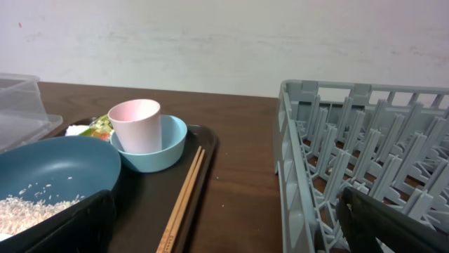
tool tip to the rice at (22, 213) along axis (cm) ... 14
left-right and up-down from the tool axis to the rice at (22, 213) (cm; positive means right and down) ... (-25, 15)
